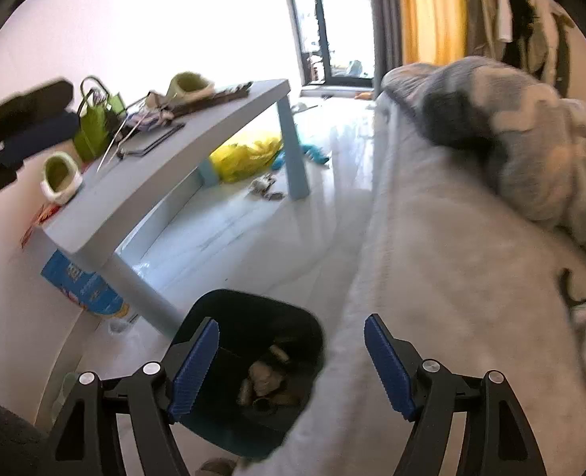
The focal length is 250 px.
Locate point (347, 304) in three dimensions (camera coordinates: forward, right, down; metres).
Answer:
(0.249, 0.058, 0.070)

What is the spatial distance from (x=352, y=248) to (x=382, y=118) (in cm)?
114.0

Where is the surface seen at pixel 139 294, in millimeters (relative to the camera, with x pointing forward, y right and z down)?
(352, -263, 92)

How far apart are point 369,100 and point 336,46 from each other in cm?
62.7

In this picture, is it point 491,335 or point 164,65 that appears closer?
point 491,335

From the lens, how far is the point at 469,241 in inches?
6.68

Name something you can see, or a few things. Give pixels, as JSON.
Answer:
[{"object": "blue box", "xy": [81, 285]}]

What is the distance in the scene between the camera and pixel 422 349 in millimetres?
124

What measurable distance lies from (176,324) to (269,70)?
5.678 feet

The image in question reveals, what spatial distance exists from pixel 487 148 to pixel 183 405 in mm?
344

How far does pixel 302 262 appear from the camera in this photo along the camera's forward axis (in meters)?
0.738

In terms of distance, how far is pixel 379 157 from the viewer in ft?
3.530

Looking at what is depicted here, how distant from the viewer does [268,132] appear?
1136mm

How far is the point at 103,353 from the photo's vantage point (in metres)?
0.580

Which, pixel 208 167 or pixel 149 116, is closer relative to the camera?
pixel 149 116

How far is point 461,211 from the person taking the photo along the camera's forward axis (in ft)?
0.637

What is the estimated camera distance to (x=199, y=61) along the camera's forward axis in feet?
2.904

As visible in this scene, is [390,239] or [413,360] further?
[390,239]
